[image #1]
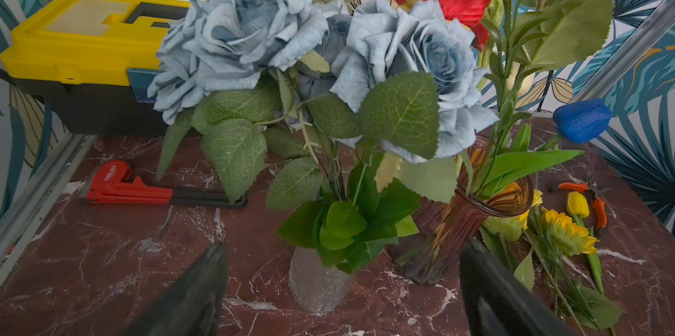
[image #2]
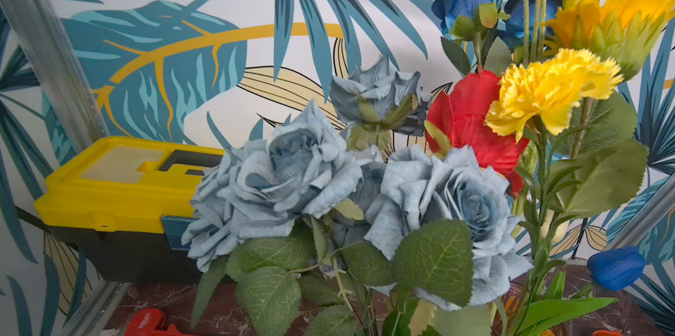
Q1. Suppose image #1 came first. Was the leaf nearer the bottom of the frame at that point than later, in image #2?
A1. no

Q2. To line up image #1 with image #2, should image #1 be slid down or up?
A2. down

